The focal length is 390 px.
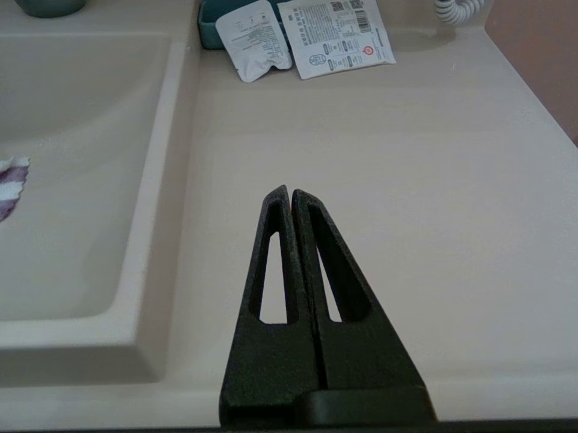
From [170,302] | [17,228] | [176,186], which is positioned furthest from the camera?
[17,228]

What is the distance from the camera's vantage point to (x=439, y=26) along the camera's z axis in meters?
0.50

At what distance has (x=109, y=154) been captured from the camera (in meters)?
0.39

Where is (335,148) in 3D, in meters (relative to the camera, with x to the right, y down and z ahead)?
(0.042, -0.064, 0.365)

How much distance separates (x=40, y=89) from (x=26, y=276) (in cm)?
20.9

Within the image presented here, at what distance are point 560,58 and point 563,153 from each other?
300mm

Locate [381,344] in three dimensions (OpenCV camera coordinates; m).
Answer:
(0.018, 0.025, 0.076)

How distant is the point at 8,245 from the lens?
1.117ft

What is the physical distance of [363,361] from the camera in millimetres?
72

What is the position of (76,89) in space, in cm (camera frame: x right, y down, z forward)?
(-23.1, -13.7, 40.1)

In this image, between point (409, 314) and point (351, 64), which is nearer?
point (409, 314)

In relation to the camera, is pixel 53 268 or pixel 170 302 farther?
pixel 53 268

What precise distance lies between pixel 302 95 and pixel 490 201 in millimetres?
209

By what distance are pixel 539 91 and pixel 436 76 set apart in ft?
0.95

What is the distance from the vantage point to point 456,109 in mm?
406

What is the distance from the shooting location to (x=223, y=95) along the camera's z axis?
0.41 meters

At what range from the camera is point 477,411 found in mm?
229

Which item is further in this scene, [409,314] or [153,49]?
[153,49]

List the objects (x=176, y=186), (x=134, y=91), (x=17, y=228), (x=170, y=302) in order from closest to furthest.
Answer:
(x=170, y=302), (x=176, y=186), (x=17, y=228), (x=134, y=91)

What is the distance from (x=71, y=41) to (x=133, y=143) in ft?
0.40

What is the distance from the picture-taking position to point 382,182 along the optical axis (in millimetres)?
340

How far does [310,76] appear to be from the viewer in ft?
1.40

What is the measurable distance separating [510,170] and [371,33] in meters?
0.22
